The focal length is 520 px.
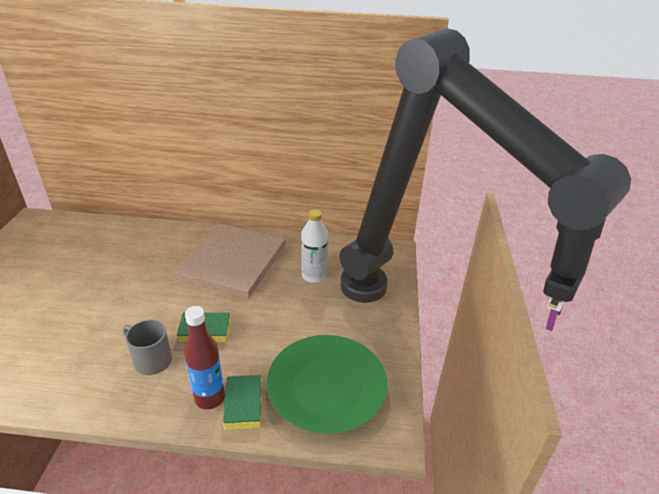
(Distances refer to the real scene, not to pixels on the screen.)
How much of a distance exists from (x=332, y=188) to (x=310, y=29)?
45.1 cm

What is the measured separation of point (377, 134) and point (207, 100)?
1.545 ft

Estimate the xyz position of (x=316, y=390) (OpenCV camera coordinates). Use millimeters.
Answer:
(-25, 286, 1029)

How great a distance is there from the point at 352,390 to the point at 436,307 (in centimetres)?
145.8

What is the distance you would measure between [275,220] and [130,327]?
2.181 ft

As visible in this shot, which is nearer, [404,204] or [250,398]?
[250,398]

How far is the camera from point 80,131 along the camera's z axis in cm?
149.8

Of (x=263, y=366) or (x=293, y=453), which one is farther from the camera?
(x=263, y=366)

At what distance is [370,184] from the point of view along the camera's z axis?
1503 millimetres

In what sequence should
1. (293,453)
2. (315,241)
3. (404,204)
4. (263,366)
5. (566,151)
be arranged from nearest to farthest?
1. (566,151)
2. (293,453)
3. (263,366)
4. (315,241)
5. (404,204)

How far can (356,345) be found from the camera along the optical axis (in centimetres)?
110.2

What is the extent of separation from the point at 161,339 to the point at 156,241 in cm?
45.3

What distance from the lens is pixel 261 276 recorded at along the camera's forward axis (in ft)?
4.21

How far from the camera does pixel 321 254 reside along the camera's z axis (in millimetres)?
1245

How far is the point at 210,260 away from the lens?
130.8cm

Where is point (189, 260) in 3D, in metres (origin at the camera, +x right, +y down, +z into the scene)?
(-0.354, 0.034, 1.305)

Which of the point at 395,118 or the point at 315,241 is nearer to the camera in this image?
the point at 395,118

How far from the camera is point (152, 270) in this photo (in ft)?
4.30

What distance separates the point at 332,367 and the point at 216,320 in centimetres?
27.9

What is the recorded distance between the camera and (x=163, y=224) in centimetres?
147.0

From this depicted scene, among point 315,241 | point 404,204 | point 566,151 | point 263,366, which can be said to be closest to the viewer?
point 566,151

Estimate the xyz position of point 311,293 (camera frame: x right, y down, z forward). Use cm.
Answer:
(-4.3, 11.3, 125.9)

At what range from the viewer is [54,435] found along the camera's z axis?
95.7 centimetres
